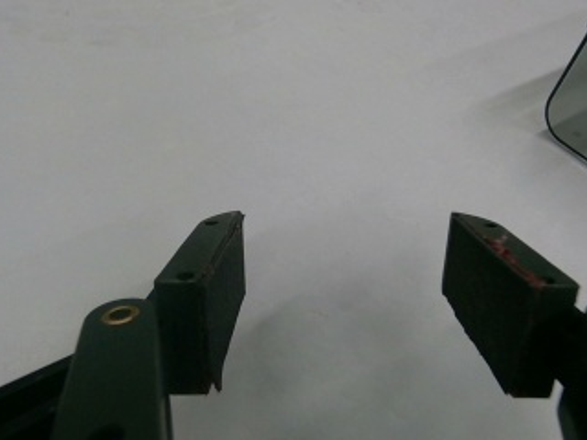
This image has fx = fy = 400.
What's the distance from my viewpoint to the spot at pixel (x=459, y=380) (cm)? Round it.

11

The spot at pixel (x=433, y=70) further away than the spot at pixel (x=32, y=323)? Reply YES or NO.

YES

The spot at pixel (x=76, y=231) or the spot at pixel (x=485, y=286): which one is nearer the camera?

spot at pixel (x=485, y=286)

The spot at pixel (x=76, y=231) and the spot at pixel (x=189, y=307): distance (cm)? Round it.

9

what's the gap in depth from the spot at pixel (x=189, y=307) to the spot at pixel (x=188, y=63)
I need it in cm. Round it.

13

For the log: distance between the spot at pixel (x=32, y=323) and the spot at pixel (x=485, y=286) (cm)? Round it.

12

